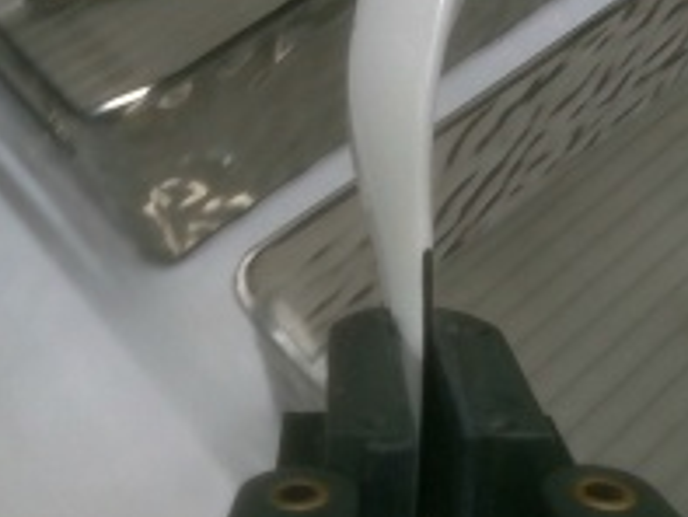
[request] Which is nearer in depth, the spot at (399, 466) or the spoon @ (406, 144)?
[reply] spot at (399, 466)
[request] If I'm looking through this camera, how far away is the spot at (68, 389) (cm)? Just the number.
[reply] 24.1
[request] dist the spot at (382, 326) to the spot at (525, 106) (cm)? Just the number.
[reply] 14.7
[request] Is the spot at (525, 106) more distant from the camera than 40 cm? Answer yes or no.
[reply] No.
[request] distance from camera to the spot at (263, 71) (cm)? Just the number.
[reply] 22.9
